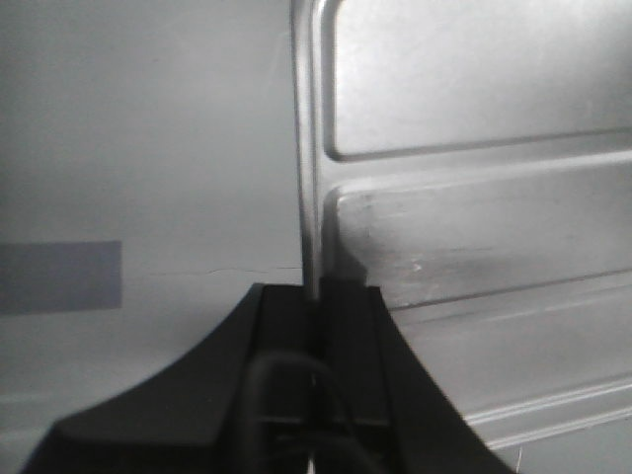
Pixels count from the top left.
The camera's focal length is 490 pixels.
Query: What's the camera depth reading for the silver tray at [474, 189]? Use m.
Result: 0.143 m
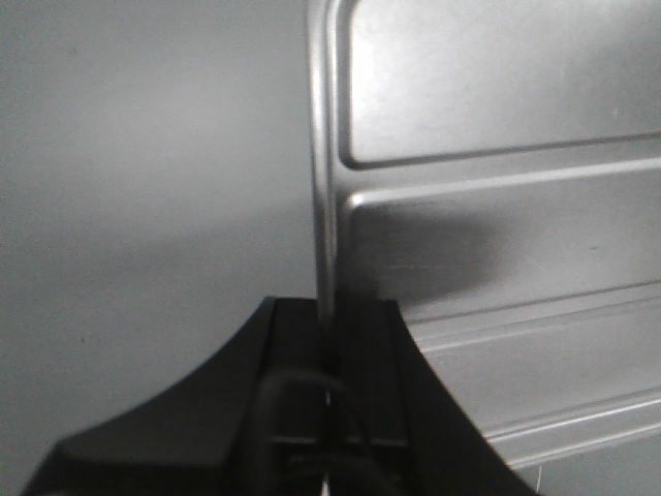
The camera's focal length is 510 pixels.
Query: What's the camera depth reading for the silver tray at [496, 239]? Use m.
Result: 0.129 m
